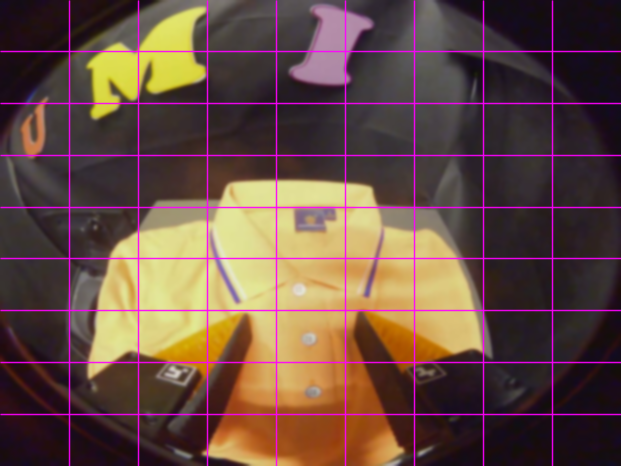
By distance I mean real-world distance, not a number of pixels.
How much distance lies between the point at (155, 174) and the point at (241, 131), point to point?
about 0.314 m
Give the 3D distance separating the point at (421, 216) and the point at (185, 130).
about 0.554 m
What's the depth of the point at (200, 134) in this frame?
about 0.439 m
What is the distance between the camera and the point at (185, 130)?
about 0.417 m
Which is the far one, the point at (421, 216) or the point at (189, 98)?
the point at (189, 98)
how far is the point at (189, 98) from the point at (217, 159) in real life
about 0.222 m
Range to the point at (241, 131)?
about 0.460 m
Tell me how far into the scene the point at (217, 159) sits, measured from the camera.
about 0.517 m
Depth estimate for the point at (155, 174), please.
about 0.505 m
